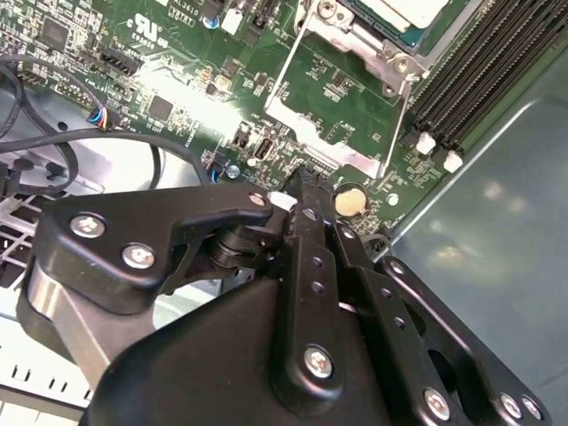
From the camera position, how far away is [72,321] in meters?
0.07

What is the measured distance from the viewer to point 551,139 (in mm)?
162

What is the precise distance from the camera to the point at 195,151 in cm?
20.5

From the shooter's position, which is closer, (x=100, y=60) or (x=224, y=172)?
(x=100, y=60)

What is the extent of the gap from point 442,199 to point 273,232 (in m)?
0.14

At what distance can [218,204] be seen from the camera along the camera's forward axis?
0.10 metres

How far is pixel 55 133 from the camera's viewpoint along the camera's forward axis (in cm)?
18.8

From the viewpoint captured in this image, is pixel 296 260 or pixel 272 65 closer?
pixel 296 260

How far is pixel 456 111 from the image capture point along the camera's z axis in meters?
0.19

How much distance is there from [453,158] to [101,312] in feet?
0.60

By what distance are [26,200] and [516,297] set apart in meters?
0.28

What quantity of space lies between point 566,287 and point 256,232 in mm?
168

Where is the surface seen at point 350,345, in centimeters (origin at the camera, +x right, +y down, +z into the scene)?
(1.5, 3.0, 7.9)

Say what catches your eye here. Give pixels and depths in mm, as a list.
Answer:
- cpu cover [312, 140]: 202 mm

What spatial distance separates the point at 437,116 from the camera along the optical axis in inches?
7.50

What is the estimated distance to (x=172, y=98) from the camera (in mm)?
188

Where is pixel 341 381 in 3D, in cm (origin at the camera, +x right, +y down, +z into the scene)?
(1.0, 3.0, 6.2)

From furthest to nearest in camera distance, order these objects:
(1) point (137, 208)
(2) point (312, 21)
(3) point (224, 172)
1. (3) point (224, 172)
2. (2) point (312, 21)
3. (1) point (137, 208)
